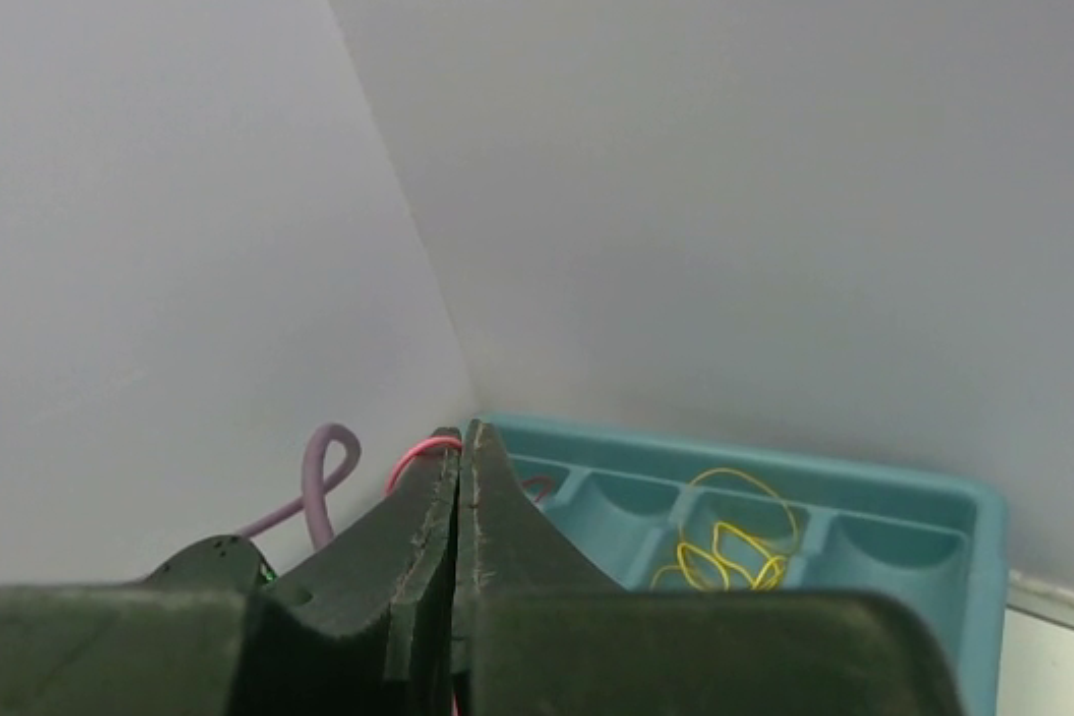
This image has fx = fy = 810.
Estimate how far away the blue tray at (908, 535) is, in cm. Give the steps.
True size ≈ 47.1 cm
Edges: (518, 415), (1001, 620)
Size in the image = √((1001 − 518)² + (620 − 415)²) = 525 px
Distance = focal length × true size / size in the image = 810 × 47.1 / 525 = 72.7 cm
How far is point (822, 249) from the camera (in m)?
0.61
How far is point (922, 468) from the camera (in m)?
0.67
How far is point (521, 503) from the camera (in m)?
0.10
